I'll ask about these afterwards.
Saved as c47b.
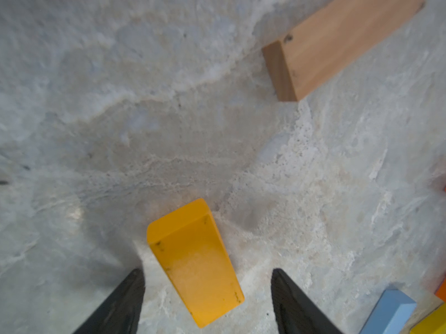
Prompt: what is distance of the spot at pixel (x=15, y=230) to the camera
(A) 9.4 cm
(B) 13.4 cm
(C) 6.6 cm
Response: (C) 6.6 cm

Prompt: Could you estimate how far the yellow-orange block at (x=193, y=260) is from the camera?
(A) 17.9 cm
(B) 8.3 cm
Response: (B) 8.3 cm

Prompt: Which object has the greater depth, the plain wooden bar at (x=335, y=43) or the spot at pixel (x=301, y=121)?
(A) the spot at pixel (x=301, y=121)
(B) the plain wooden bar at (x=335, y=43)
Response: (A) the spot at pixel (x=301, y=121)

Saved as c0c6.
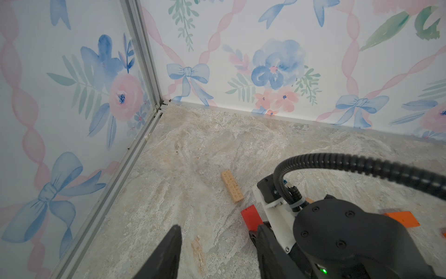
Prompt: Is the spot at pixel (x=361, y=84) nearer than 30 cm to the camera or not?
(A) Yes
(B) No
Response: (B) No

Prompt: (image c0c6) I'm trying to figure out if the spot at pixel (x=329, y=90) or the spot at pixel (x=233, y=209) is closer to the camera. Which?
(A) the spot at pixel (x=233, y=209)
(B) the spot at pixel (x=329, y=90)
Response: (A) the spot at pixel (x=233, y=209)

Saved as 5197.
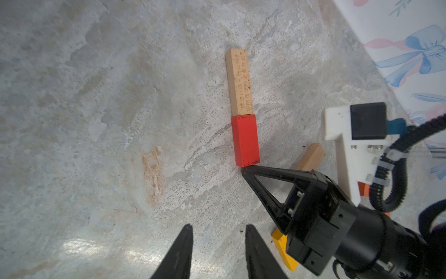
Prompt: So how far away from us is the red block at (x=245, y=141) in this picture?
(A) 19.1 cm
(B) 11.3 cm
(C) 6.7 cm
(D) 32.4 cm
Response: (A) 19.1 cm

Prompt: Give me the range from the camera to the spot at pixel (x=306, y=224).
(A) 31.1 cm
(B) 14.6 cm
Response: (B) 14.6 cm

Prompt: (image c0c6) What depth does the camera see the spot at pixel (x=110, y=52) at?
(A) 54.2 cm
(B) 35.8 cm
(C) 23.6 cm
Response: (B) 35.8 cm

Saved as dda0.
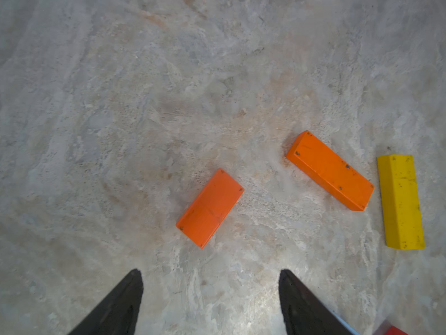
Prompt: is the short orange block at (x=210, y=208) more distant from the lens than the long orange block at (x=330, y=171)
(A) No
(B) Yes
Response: (A) No

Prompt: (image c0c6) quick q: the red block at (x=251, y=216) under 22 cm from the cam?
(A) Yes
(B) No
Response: (B) No

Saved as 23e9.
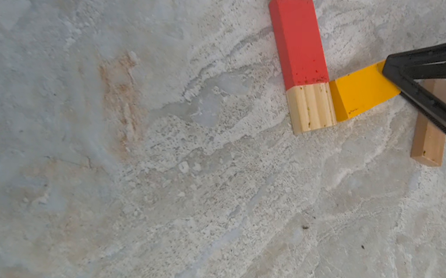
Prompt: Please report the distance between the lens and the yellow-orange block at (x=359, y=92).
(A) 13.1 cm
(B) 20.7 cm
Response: (B) 20.7 cm

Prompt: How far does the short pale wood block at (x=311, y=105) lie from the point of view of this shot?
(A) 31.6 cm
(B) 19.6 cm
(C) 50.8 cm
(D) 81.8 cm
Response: (B) 19.6 cm

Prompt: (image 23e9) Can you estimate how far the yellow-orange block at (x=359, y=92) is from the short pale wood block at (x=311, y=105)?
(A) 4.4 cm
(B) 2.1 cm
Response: (A) 4.4 cm

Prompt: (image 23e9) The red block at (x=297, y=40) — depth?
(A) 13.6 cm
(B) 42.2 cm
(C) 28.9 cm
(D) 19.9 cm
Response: (D) 19.9 cm

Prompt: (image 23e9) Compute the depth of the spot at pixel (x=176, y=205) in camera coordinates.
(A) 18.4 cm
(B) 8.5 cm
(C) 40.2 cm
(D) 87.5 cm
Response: (A) 18.4 cm

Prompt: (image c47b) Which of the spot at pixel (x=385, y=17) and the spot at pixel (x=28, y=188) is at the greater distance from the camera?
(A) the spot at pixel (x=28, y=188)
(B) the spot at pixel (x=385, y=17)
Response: (B) the spot at pixel (x=385, y=17)

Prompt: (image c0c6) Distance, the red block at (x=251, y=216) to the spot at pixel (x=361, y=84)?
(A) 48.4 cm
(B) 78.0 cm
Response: (A) 48.4 cm

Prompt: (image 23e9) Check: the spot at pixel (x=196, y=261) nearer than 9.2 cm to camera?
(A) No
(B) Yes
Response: (A) No

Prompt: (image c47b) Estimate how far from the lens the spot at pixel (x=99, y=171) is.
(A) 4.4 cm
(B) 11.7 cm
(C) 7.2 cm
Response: (C) 7.2 cm

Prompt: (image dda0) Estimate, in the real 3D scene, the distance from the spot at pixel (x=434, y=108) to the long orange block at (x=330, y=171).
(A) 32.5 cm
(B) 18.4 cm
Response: (B) 18.4 cm

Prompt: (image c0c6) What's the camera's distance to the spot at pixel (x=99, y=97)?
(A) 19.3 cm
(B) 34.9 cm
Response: (B) 34.9 cm

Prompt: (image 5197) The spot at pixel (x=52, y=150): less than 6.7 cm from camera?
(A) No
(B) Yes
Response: (A) No

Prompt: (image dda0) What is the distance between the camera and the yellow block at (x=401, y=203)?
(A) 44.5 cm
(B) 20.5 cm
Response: (B) 20.5 cm

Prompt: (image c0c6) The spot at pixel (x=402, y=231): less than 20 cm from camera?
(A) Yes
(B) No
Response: (A) Yes

